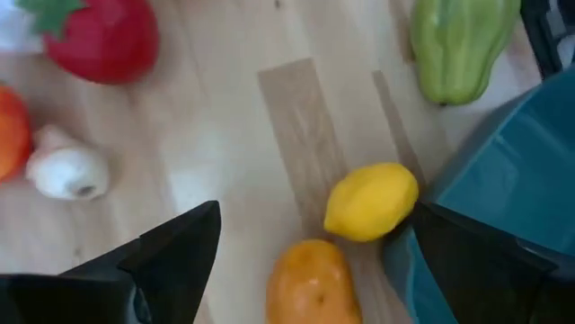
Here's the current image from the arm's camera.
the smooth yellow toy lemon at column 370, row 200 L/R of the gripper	Right
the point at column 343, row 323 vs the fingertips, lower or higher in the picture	Lower
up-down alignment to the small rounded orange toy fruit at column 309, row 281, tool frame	Down by 6.8cm
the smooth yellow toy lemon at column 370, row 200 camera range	18.7cm
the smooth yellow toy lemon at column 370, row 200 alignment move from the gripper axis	Right by 4.1cm and down by 2.9cm
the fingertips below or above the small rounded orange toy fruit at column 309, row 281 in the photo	Above
